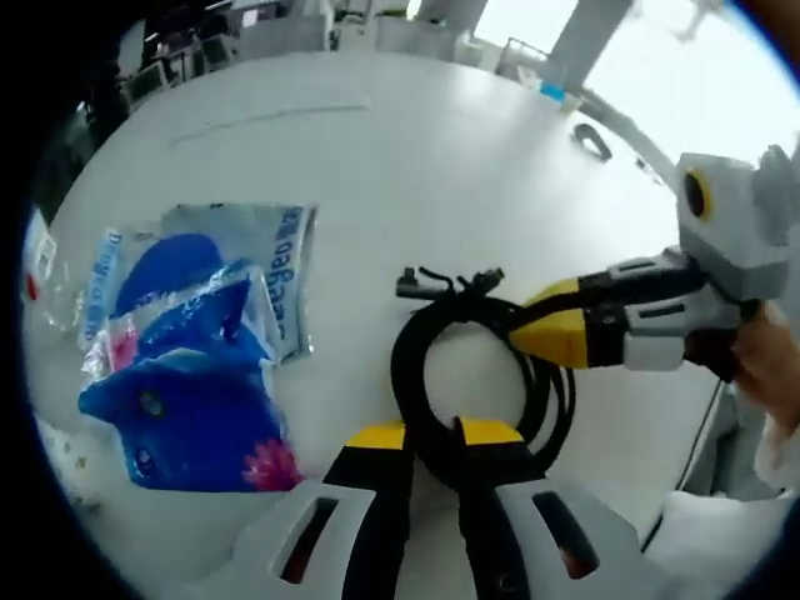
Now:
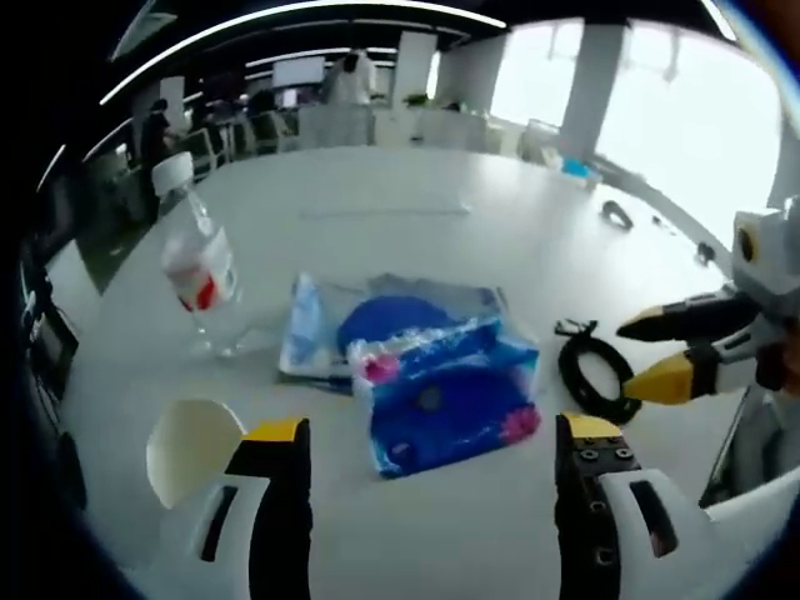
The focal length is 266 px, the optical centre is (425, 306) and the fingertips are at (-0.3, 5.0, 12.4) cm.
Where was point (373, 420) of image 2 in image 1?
[112, 420]
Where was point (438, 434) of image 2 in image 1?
[170, 452]
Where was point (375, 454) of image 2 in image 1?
[124, 458]
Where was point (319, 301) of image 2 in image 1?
[117, 256]
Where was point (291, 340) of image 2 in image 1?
[87, 312]
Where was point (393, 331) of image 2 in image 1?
[139, 298]
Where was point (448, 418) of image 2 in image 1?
[181, 436]
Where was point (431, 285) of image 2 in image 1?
[227, 211]
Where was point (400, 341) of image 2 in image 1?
[144, 312]
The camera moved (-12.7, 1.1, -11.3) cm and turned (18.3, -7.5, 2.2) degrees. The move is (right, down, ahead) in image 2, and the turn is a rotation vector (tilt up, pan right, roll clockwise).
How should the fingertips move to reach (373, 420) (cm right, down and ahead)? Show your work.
In image 1: (112, 420)
Lens distortion: too large to triangulate
Estimated depth ~ 16.4 cm
Right of the camera ~ -3.4 cm
Down from the camera ~ 7.6 cm
From the fingertips = (right, down, depth) - fingertips = (-3.4, 7.6, 16.4) - (-0.3, 5.0, 12.4) = (-3.1, 2.6, 4.0) cm
Between the fingers? no
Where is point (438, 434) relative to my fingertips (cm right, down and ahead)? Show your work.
In image 1: (170, 452)
Lens distortion: too large to triangulate
Estimated depth ~ 17.1 cm
Right of the camera ~ 0.9 cm
Down from the camera ~ 8.9 cm
From the fingertips = (right, down, depth) - fingertips = (0.9, 8.9, 17.1) - (-0.3, 5.0, 12.4) = (1.2, 3.9, 4.7) cm
Between the fingers? no
